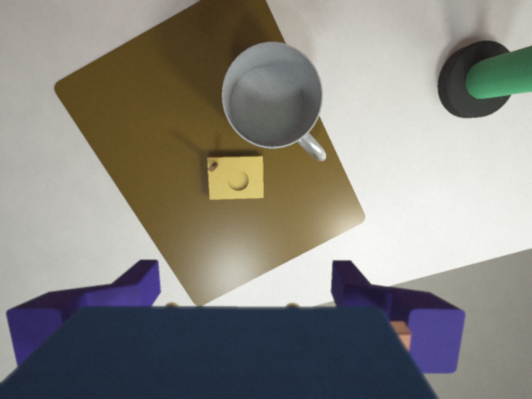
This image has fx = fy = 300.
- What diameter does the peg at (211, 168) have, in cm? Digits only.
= 0.7
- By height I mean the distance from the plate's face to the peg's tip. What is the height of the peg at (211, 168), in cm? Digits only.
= 4.5
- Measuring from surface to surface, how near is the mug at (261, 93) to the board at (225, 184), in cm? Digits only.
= 1.5
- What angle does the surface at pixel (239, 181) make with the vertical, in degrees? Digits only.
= 90
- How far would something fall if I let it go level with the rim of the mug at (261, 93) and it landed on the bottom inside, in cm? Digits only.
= 8.7
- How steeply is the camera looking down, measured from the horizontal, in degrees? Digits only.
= 77
